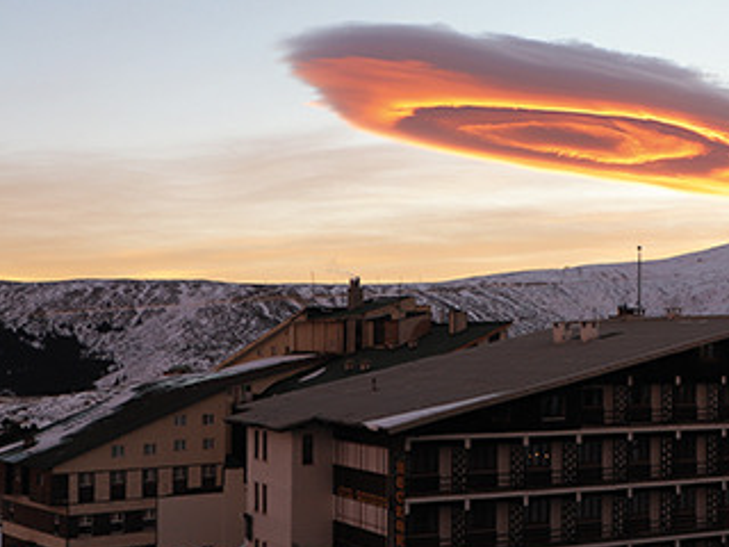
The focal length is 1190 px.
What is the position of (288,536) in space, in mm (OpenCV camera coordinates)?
(-3137, 11217, 52245)

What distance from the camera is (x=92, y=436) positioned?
81.0m

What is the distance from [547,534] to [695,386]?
9693mm

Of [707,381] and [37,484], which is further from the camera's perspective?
[37,484]

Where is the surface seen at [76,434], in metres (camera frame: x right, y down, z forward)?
(-19.02, 10.68, 82.80)

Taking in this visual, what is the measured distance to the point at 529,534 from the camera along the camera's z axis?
48.8m

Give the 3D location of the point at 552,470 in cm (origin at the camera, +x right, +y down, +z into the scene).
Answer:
(780, 818, 4920)

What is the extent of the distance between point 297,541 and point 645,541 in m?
14.9

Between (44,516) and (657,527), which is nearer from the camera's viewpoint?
(657,527)

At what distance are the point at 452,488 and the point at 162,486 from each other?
39.6 metres

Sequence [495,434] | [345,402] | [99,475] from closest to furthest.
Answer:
[495,434] → [345,402] → [99,475]

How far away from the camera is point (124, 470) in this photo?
81.2 m

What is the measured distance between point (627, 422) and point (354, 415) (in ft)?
38.4

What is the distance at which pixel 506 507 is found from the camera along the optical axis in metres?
48.3

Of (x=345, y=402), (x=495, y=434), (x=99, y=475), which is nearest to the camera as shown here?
(x=495, y=434)

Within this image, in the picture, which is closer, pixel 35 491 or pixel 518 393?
pixel 518 393

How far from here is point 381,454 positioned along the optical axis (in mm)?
48336

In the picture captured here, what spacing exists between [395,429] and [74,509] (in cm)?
4043

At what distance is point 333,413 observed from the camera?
5265 centimetres

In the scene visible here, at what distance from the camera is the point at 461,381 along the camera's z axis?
54.9 m

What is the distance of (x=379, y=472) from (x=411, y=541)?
3264 millimetres

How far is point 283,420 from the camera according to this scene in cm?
5387

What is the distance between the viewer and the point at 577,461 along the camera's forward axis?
4972cm
